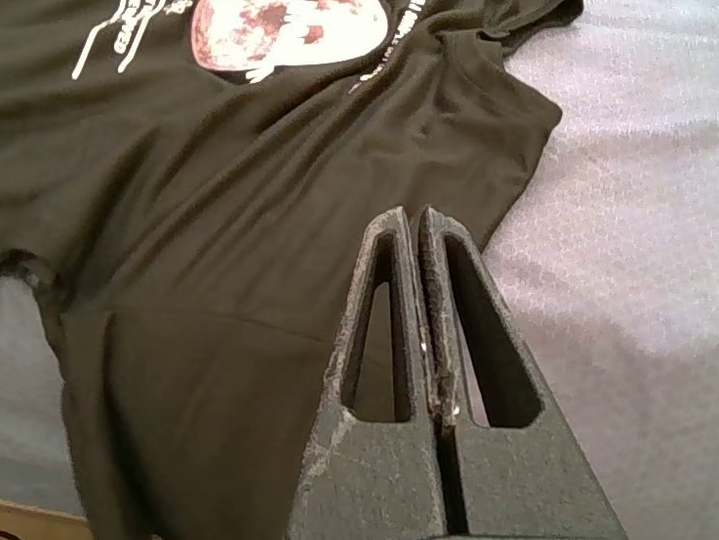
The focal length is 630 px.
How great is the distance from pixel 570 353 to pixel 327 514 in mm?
240

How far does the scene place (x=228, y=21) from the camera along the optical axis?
430mm

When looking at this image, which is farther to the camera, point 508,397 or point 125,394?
point 125,394

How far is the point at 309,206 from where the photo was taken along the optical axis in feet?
1.092

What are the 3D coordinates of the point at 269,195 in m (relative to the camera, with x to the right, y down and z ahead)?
(-0.047, -0.039, 0.335)

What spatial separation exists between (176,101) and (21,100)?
87mm

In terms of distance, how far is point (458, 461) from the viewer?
0.255 feet

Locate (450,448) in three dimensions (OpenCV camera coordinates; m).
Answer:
(0.012, 0.023, 0.081)

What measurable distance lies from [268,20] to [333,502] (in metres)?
0.411

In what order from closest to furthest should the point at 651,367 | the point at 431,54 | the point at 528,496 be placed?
1. the point at 528,496
2. the point at 651,367
3. the point at 431,54

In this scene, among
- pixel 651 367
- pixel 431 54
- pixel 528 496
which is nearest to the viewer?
pixel 528 496

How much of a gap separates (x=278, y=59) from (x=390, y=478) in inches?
14.46

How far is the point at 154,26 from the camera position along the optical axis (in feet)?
1.397

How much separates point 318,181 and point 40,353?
17.1 centimetres

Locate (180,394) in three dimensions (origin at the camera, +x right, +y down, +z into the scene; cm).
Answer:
(-8.6, 6.0, 30.7)

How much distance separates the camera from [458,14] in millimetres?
423

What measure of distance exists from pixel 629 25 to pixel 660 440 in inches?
11.45

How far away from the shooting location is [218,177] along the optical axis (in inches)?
13.25

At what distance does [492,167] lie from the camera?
34.2cm

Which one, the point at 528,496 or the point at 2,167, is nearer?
the point at 528,496

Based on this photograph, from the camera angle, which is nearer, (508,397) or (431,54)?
(508,397)

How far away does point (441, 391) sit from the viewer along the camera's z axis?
9.0 centimetres

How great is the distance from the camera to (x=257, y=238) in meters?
0.322
